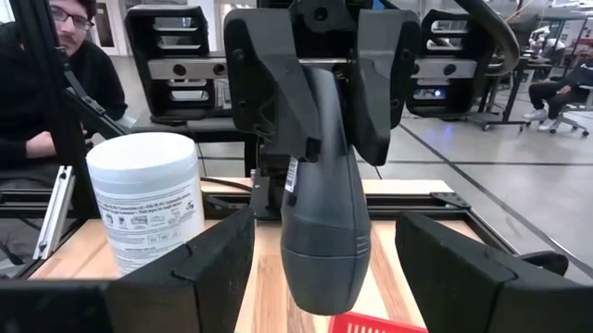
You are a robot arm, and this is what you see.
| the surface at <475, 145> depth | 3.75 m |
| depth of the surface at <540, 30> | 4.02 m |
| the surface at <389, 170> depth from viewpoint | 3.00 m |
